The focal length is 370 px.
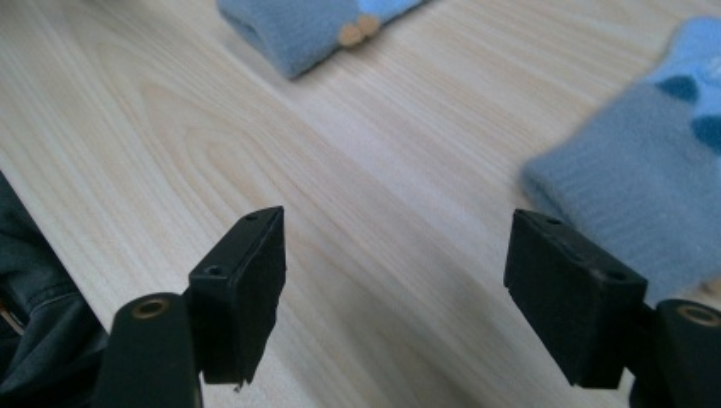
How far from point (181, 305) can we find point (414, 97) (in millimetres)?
122

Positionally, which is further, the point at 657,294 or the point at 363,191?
the point at 363,191

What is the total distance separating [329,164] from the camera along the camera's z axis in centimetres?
14.6

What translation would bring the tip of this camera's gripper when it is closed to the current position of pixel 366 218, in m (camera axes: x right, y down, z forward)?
(-0.006, -0.003, 0.024)

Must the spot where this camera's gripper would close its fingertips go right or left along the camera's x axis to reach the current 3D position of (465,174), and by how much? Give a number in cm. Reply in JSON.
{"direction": "right", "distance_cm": 3.1}

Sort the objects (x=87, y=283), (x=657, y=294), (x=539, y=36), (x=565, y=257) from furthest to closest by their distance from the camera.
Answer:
1. (x=539, y=36)
2. (x=87, y=283)
3. (x=657, y=294)
4. (x=565, y=257)

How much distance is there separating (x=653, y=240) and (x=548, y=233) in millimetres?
52

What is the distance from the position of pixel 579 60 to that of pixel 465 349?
0.415 feet

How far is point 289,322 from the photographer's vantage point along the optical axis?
12.5 cm

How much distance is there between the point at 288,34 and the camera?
0.154 metres

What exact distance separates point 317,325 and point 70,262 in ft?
0.329

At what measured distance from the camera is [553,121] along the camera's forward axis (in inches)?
5.64

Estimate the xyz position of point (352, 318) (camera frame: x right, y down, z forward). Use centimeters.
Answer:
(-0.2, 3.8, 12.3)

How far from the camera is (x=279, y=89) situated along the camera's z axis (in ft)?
0.535

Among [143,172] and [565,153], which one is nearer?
[565,153]

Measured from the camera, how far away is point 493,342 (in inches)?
4.57

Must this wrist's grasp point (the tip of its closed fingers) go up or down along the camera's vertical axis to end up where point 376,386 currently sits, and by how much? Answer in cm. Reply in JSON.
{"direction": "down", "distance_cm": 4.9}

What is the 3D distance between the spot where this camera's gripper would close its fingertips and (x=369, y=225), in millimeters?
23

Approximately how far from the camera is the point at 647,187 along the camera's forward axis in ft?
0.374

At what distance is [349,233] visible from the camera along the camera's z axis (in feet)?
0.441

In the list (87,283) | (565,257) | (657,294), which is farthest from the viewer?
(87,283)

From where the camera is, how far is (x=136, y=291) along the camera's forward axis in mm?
134

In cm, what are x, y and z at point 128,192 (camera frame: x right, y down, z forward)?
(-9.4, -0.5, 15.0)

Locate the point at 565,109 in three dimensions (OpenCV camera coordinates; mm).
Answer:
(81, -38, 145)

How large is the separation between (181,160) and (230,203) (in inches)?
1.25

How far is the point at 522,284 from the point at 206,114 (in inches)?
5.58

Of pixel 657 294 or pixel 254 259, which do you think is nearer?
pixel 254 259
